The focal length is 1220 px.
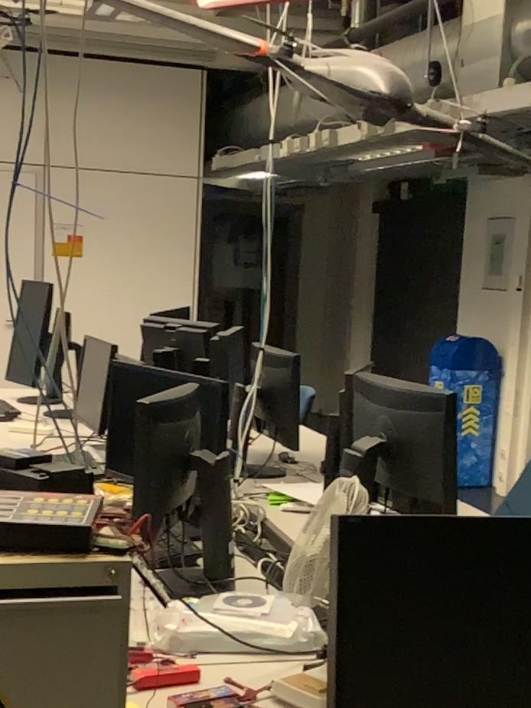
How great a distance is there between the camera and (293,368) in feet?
15.5

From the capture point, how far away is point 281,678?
7.59 ft

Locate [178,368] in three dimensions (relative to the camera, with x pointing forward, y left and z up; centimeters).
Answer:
(390, 28, -5)

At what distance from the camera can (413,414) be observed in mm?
3154

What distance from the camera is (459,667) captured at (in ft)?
6.26

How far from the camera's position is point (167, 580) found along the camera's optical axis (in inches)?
109

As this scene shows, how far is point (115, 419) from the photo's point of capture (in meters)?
3.13

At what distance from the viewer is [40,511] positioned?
1.85m

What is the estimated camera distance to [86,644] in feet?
5.64

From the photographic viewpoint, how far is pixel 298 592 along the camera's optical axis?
274 cm
